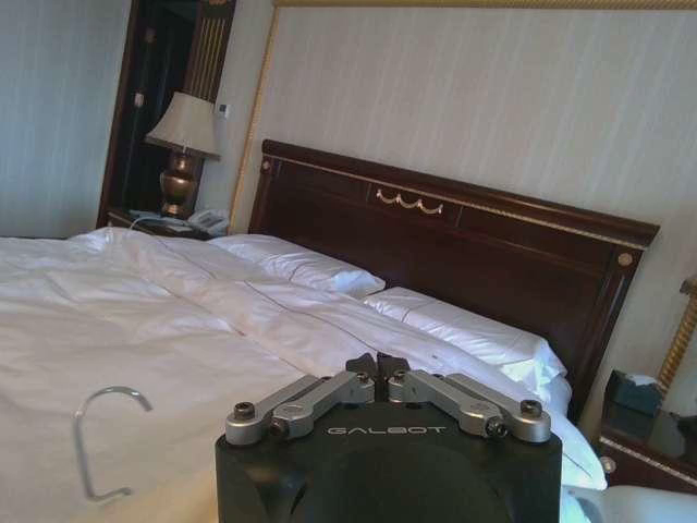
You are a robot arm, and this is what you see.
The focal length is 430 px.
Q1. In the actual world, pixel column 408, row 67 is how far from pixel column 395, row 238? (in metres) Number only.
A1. 0.83

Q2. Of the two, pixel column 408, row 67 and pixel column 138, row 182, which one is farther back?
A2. pixel column 138, row 182

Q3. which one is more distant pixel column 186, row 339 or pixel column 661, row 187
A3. pixel column 661, row 187

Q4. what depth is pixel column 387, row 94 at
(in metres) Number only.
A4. 2.13

